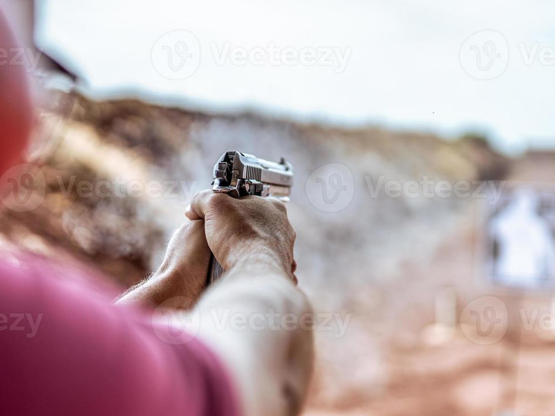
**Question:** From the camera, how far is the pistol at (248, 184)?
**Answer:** 28.8 in.

